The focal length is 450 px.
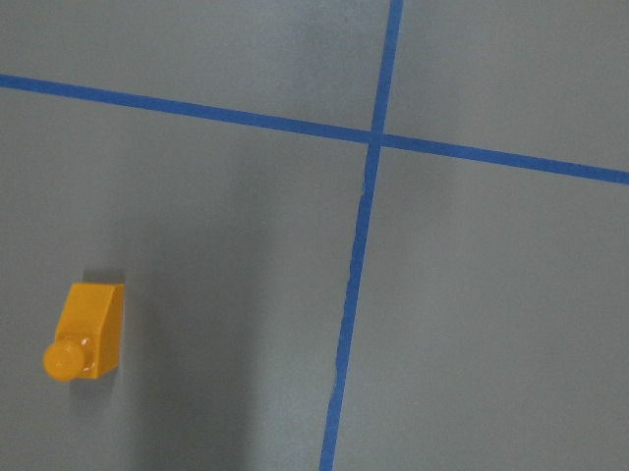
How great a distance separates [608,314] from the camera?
357 mm

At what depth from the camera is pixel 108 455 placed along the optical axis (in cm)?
34.2

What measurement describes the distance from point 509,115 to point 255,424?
31.2 centimetres

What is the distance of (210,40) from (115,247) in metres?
0.18

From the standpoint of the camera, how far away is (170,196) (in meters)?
0.35

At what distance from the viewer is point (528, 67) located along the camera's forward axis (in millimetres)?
361

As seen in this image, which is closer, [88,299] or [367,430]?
[88,299]

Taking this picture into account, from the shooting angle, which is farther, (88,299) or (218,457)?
(218,457)

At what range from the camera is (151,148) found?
1.147ft

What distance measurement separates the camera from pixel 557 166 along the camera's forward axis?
358 millimetres

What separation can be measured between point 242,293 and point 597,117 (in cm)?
31.3

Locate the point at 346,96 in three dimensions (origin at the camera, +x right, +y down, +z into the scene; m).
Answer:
(0.024, -0.108, 0.355)

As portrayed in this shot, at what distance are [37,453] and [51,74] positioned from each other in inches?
11.40

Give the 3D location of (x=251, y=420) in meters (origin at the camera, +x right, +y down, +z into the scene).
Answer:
(-0.049, 0.142, 0.346)

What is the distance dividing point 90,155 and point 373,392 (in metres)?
0.28

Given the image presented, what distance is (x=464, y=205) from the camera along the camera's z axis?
356mm

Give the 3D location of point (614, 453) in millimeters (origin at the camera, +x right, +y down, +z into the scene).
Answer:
(234, 173, 354)

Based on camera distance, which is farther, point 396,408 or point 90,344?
point 396,408

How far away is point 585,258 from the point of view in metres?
0.36

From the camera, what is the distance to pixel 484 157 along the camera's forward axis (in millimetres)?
357

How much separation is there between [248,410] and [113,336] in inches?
4.49
